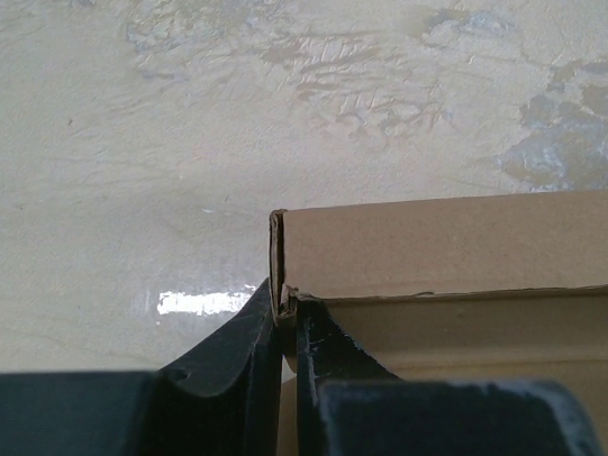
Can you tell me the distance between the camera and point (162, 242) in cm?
19.8

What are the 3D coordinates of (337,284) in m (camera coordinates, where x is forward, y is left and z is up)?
(0.096, -0.007, -0.012)

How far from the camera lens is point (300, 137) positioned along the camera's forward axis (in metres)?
0.206

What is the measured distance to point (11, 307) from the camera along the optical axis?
0.641 feet

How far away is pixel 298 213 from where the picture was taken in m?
0.104

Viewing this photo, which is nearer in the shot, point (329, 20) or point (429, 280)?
point (429, 280)

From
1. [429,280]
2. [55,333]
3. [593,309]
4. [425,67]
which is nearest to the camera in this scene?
[429,280]

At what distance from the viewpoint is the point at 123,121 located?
0.716ft

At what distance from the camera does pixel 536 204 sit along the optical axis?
0.103 metres

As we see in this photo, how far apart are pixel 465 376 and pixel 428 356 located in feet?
0.056

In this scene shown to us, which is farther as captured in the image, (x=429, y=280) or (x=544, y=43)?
(x=544, y=43)

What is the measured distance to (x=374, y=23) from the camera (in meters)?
0.222

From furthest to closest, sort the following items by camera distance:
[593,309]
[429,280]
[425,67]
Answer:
[425,67] > [593,309] > [429,280]

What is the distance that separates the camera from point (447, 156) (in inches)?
7.75

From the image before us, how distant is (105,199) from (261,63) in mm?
101

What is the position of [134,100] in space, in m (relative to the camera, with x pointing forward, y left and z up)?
(0.222, 0.086, 0.064)

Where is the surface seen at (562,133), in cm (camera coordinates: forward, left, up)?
(19.5, -11.8, 4.3)

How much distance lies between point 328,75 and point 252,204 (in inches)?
2.98

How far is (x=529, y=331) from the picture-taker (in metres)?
0.171

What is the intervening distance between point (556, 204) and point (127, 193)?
0.177 meters

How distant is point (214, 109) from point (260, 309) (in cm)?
13.2

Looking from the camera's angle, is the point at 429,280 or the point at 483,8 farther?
the point at 483,8

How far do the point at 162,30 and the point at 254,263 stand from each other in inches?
5.48
